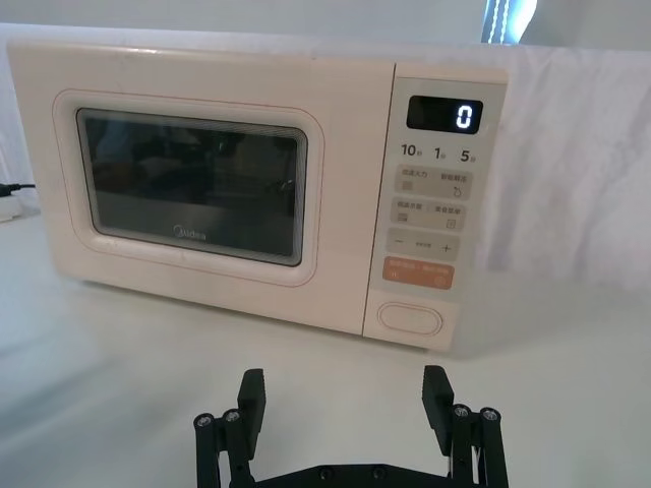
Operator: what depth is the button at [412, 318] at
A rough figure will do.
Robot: ~361 millimetres.
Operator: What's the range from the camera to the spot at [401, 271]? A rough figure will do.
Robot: ~346 millimetres.
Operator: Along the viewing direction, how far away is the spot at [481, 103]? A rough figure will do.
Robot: ~285 millimetres.
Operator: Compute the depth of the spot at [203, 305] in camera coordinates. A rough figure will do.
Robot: ~429 millimetres.
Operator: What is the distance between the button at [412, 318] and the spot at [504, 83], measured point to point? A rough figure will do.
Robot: ~202 millimetres.
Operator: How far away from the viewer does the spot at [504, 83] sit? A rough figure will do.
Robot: ~278 millimetres.
